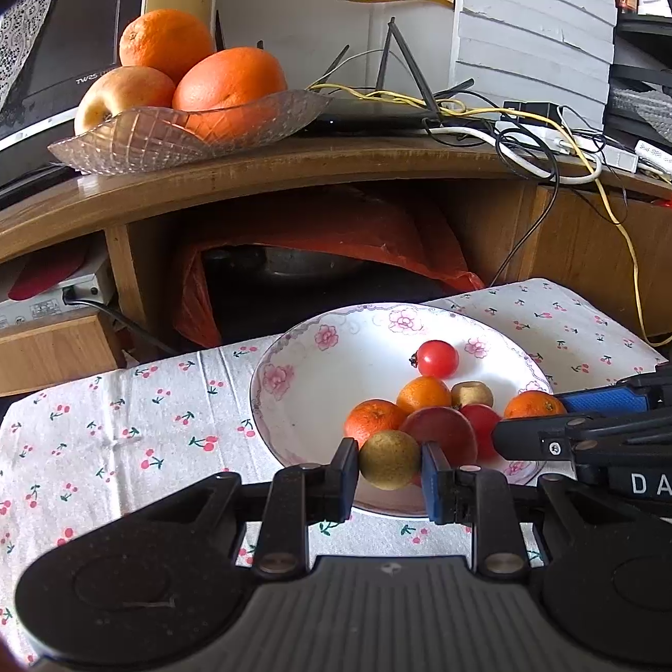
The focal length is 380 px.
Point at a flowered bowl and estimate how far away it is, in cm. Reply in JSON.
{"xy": [277, 375], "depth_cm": 23.1}
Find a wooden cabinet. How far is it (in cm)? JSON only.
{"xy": [285, 171], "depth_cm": 24.1}
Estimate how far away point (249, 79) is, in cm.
18.8
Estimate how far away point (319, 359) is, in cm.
26.0
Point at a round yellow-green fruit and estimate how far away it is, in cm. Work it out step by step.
Position in the image: (388, 459)
Opposite edges: (390, 429), (390, 490)
Span in pixels = 490 − 429 = 61 px
True span ≈ 2.4 cm
Depth = focal length × true span / span in pixels = 380 × 2.4 / 61 = 15.0 cm
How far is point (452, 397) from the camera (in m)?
0.230
